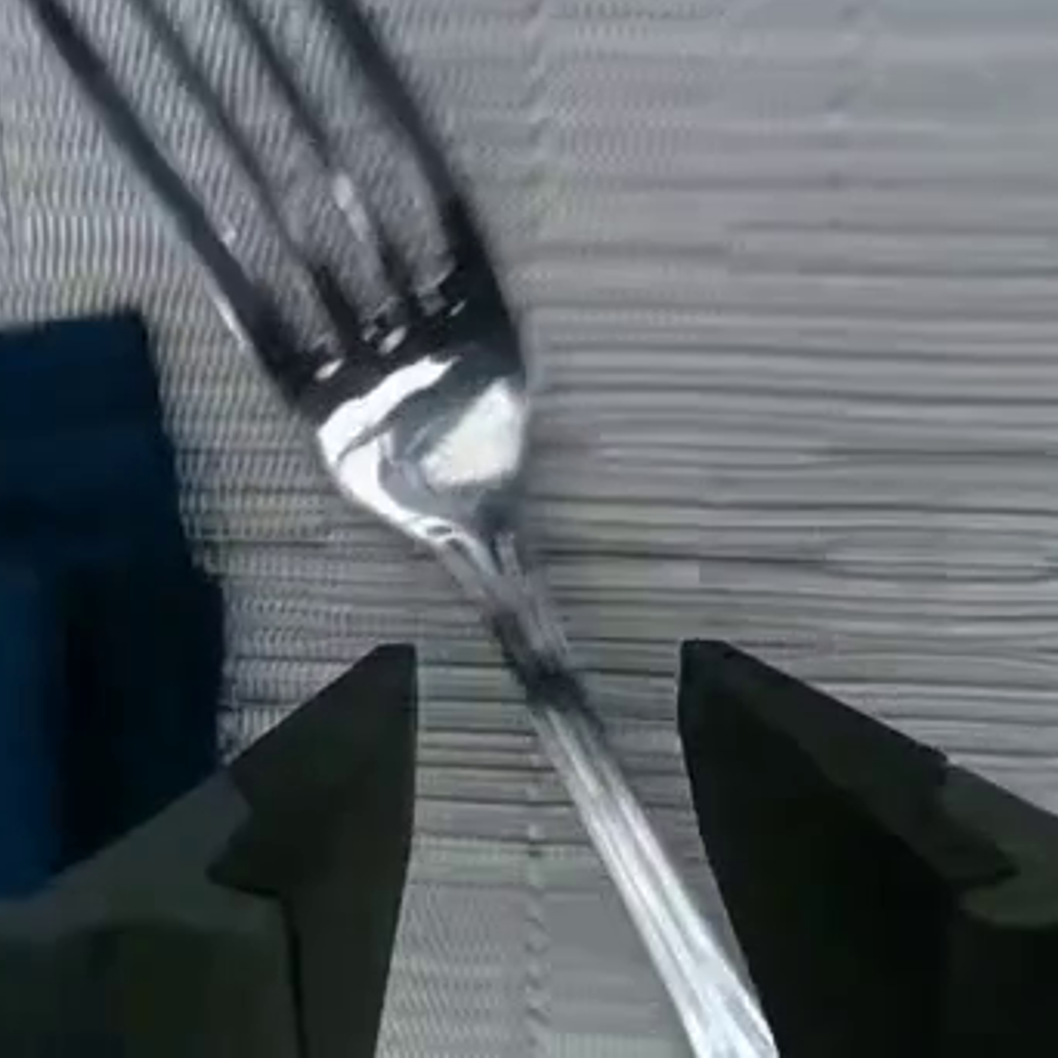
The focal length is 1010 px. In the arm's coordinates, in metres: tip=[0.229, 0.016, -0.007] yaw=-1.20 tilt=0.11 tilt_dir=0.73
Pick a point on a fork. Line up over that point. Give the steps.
Fork: at (434, 443)
Spot straight below the gripper: (550, 666)
Gap right in the image ~ -0.014 m
Gap up in the image ~ 0.026 m
Image right, in the arm's axes = (cos(yaw), sin(yaw)) = (cos(-1.20), sin(-1.20)) = (0.362, -0.932)
Image up, in the arm's axes = (-sin(yaw), cos(yaw)) = (0.932, 0.362)
Move = gap right * image right + gap up * image up = -0.014 * (0.362, -0.932) + 0.026 * (0.932, 0.362) = (0.019, 0.022) m
New position = tip + move = (0.229, 0.016) + (0.019, 0.022) = (0.248, 0.038) m
Length of the move = sqrt(0.019**2 + 0.022**2) = 0.029 m
Already lined up (within 0.02 m)? 0.029 >= 0.02, so no
